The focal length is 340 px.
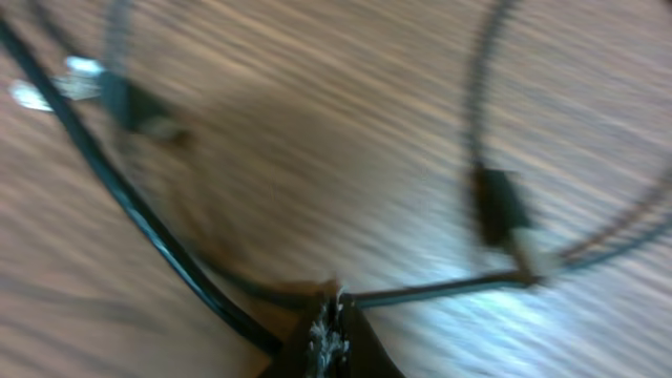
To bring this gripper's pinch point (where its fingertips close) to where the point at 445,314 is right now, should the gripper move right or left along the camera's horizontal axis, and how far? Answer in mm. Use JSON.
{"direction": "right", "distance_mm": 33}

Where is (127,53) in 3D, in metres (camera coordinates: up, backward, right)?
(0.046, -0.115, -0.071)

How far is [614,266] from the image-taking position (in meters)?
0.101

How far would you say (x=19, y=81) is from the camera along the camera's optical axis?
11.3cm

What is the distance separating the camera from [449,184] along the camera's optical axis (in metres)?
0.106

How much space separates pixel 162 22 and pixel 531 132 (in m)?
0.129

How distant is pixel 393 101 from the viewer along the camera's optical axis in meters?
0.110

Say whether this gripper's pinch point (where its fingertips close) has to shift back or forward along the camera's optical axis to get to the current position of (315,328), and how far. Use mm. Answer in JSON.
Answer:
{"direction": "back", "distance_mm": 23}

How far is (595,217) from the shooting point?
104 mm

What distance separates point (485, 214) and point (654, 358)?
0.202 ft

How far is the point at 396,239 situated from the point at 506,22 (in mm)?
83

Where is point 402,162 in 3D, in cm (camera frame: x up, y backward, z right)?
(0.9, -10.7, 2.1)

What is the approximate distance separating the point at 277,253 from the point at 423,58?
79mm

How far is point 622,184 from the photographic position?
0.105 metres

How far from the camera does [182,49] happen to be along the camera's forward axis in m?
0.114

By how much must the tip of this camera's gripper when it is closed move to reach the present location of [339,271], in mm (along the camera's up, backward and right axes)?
(9, -6, 2)

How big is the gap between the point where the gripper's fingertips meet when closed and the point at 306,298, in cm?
1.0

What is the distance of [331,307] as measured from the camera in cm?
9.9

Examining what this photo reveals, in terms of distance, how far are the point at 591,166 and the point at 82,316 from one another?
0.533 feet

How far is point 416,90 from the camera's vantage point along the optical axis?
11.1 cm

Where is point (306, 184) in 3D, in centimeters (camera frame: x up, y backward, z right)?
(0.2, -10.6, -1.0)
